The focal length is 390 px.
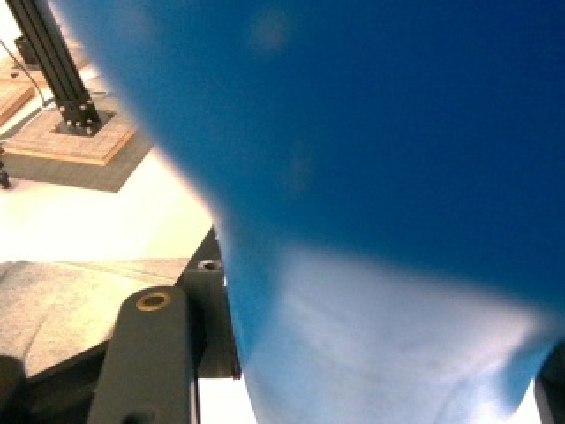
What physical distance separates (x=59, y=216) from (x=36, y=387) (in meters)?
1.33

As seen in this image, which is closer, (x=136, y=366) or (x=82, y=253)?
(x=136, y=366)

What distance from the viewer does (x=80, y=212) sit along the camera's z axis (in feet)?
4.04

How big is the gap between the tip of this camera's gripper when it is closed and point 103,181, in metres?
1.38

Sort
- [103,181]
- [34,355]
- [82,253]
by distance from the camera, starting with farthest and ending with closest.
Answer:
[103,181]
[82,253]
[34,355]

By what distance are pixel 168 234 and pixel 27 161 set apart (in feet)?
2.26

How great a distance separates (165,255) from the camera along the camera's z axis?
110.0cm

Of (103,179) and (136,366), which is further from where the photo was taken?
(103,179)

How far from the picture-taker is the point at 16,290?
1.216ft

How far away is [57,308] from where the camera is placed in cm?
36.4

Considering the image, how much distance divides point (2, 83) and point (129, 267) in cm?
199.6

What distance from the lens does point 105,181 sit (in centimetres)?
133.6

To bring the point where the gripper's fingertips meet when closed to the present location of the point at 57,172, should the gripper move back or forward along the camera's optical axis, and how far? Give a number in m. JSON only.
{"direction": "forward", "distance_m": 1.276}

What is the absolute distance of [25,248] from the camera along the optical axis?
114.5 cm

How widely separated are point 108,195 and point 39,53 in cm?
61.8

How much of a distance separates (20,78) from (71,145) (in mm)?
761

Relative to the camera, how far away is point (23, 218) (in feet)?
4.04

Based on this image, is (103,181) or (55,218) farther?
(103,181)

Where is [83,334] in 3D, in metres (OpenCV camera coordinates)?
(-0.176, 0.110, 0.356)

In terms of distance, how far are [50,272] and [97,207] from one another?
92.3cm

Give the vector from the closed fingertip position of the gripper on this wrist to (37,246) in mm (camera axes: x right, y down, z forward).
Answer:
(-711, 92, 1034)

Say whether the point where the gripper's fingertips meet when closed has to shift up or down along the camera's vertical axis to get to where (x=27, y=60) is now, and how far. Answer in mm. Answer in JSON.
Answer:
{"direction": "up", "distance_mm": 762}

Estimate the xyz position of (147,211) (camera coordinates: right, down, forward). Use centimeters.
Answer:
(-41.5, -0.3, 122.5)

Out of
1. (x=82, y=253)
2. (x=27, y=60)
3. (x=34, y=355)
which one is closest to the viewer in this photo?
(x=34, y=355)

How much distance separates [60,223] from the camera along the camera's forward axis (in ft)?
3.95

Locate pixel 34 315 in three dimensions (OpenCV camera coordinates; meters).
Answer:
(-0.219, 0.092, 0.357)

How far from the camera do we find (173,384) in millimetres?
58
